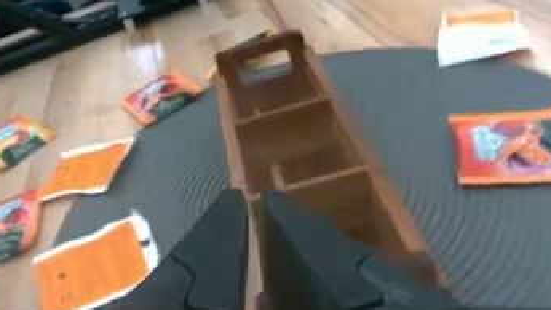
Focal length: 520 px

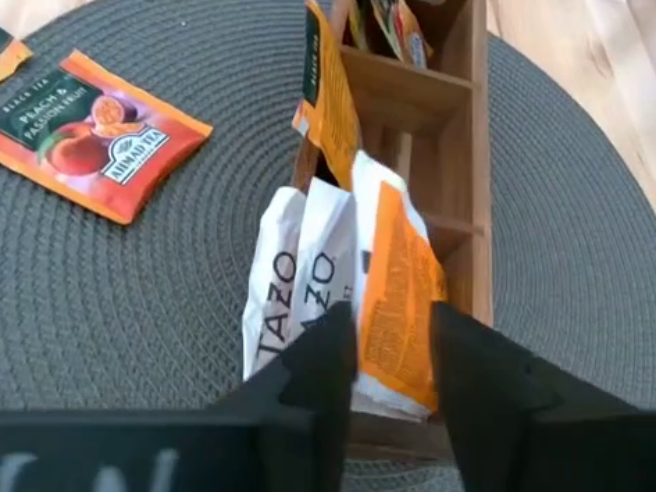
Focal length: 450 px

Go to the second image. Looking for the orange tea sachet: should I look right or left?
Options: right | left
left
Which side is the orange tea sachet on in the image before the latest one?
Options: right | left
right
